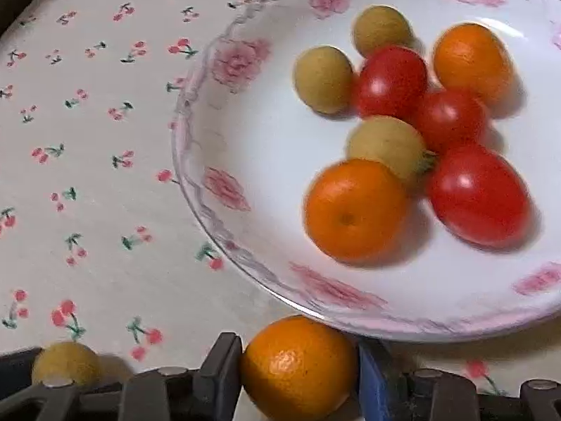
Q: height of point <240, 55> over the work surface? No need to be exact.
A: It's 1 inch up.
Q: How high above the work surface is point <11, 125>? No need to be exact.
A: It's 0 inches up.
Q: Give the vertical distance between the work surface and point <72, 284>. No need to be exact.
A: Its height is 0 inches.
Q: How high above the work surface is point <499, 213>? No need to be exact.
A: Its height is 1 inch.
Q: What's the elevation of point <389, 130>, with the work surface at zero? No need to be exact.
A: It's 1 inch up.
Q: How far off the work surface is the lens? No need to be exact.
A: It's 7 inches up.
